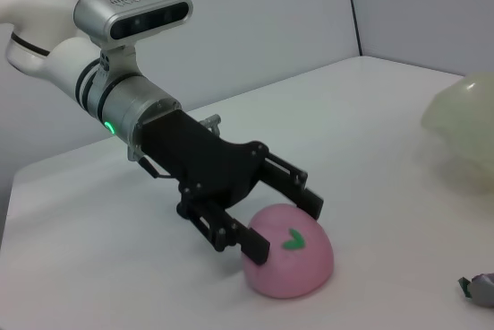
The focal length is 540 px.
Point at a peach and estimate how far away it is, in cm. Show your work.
Position in the image: (289, 254)
Edges: (287, 204), (287, 299)
Size in pixels = 299 - 204 = 95 px
Physical size: about 6.9 cm
Distance = focal length * physical size / size in pixels = 540 * 6.9 / 95 = 39.2 cm
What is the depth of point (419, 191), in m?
0.468
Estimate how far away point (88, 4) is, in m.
0.408
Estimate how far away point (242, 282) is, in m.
0.407
